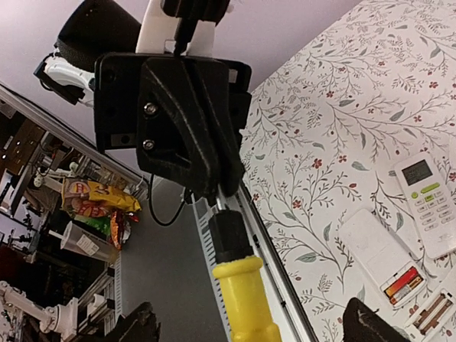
In a 1x2 grid whose cells are indexed by decreasing x, which cell contains the white remote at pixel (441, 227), column 0 or column 1?
[a] column 0
[b] column 1
Answer: a
Raising the minimum range of a depth filter until one of the yellow handle or the white remote is dropped, which goes first?
[a] the white remote
[b] the yellow handle
Answer: b
Sweeping sideways from the photo's centre, which direction gets you to the white remote before you hit the edge, left or right?
[a] left
[b] right
Answer: b
In a depth map coloured red for near and blue for far, would the white remote be redder than the yellow handle?
[a] no
[b] yes
Answer: a
